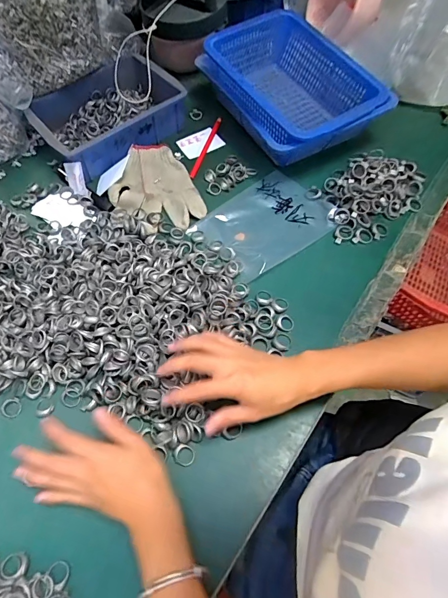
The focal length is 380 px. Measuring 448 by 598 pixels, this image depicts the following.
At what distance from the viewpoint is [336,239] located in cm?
57.2

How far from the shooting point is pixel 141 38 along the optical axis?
2.599 ft

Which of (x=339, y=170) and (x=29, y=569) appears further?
(x=339, y=170)

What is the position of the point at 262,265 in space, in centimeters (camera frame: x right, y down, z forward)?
(5.1, -4.6, 53.4)

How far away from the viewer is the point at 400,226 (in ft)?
1.92

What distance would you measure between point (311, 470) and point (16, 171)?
0.69 meters

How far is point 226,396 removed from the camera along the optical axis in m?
0.39

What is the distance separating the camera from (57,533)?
38.0 cm

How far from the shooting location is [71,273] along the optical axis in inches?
20.22

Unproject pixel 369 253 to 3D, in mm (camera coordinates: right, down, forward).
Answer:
(208, -66, 568)

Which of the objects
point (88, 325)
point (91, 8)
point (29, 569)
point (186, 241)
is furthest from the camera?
point (91, 8)

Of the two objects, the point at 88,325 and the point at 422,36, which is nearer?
the point at 88,325

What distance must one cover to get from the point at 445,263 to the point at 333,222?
0.77m

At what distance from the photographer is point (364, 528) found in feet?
0.88

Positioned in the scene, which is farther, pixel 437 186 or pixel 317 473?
pixel 437 186

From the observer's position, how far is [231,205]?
1.986ft

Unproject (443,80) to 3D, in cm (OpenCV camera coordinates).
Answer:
(38.8, -39.1, 70.9)

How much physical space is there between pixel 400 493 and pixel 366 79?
0.62m

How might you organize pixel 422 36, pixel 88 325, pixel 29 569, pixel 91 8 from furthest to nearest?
pixel 422 36 > pixel 91 8 > pixel 88 325 > pixel 29 569

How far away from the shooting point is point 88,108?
70.2 cm

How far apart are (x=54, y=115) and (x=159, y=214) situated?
32.2cm

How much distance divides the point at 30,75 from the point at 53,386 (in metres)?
0.54

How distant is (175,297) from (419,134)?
20.51 inches
